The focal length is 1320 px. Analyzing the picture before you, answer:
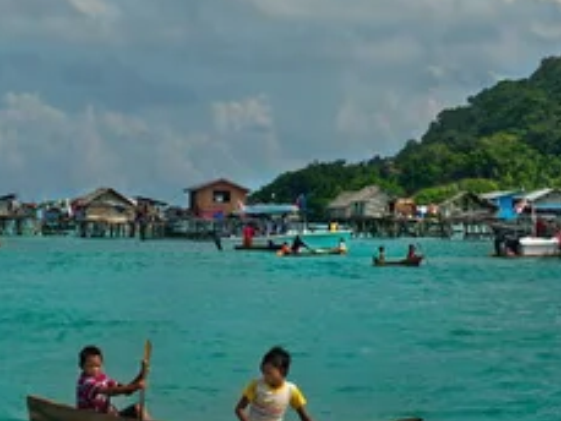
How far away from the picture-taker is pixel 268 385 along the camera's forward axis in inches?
704

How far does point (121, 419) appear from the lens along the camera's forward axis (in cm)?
1918

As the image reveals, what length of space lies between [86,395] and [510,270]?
56580mm

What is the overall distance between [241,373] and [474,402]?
23.0ft

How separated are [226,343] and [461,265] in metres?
46.6

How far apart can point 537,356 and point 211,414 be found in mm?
10808

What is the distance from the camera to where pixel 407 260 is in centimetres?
7903

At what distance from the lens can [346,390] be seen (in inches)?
1074

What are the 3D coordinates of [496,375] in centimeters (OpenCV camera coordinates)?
(443, 342, 2870)

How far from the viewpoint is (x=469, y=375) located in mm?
28869

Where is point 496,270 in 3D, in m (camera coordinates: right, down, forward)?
(11.58, 3.21, 74.63)

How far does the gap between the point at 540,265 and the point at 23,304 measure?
38.2m

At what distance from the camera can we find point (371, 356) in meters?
33.1

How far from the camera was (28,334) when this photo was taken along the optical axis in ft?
126

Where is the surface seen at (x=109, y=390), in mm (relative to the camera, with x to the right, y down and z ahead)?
(-2551, 2682, 19738)

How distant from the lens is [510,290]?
5746 cm

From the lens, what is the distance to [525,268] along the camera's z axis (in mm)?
76839
